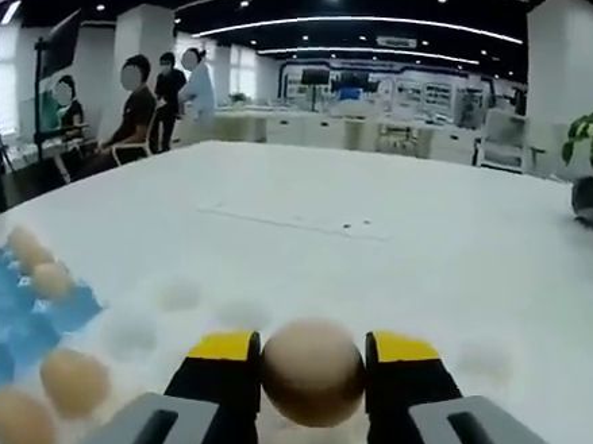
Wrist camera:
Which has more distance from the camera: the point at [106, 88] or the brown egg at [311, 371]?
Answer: The point at [106, 88] is farther.
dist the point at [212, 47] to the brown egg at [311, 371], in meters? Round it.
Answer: 6.54 meters
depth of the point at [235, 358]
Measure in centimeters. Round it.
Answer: Looks like 8 centimeters.
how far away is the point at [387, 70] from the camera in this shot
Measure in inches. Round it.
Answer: I'd say 191 inches.
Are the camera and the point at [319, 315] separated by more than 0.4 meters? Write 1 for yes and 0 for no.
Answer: 0
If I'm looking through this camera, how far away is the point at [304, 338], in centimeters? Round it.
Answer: Roughly 10 centimeters from the viewpoint.
